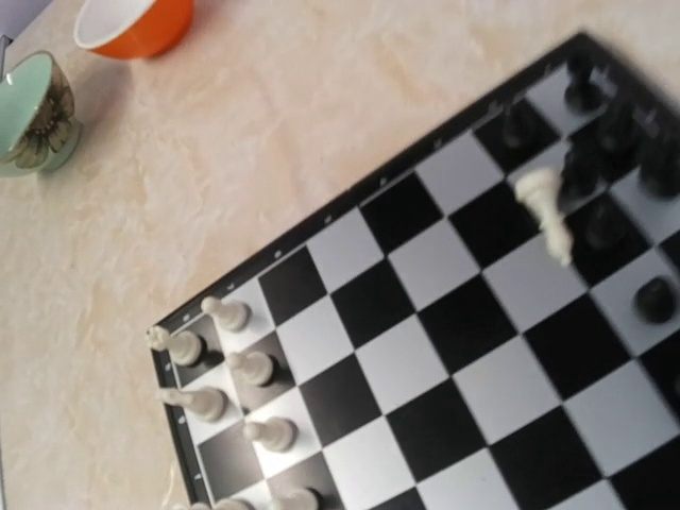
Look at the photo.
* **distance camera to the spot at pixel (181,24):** 407 mm.
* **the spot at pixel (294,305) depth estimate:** 260 mm.
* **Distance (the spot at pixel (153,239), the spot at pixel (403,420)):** 215 mm.
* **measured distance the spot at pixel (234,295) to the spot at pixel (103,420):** 127 mm.
